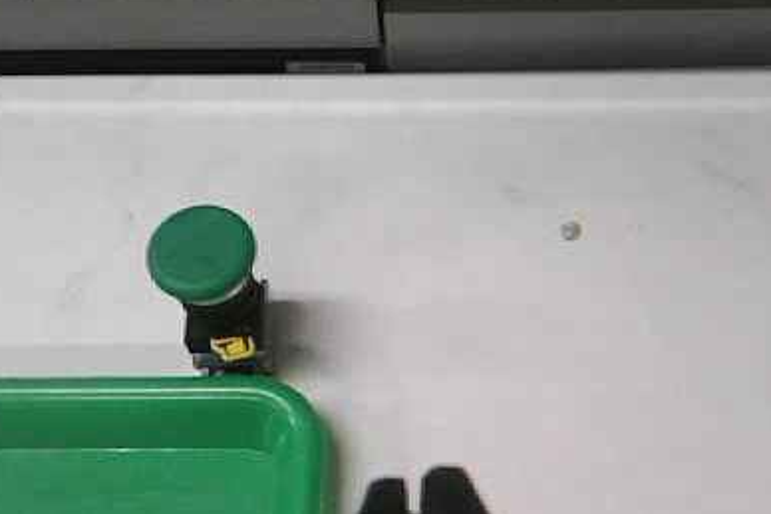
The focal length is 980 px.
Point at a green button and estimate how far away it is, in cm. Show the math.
Position in the image: (201, 255)
Edge pixels: (148, 254), (255, 254)
Span in the image = 255 - 148 = 107 px
Actual span ≈ 3.7 cm
Depth = focal length × actual span / span in the image = 980 × 3.7 / 107 = 33.9 cm
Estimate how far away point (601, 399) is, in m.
0.396
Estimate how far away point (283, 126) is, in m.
0.472
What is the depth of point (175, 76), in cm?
48.9
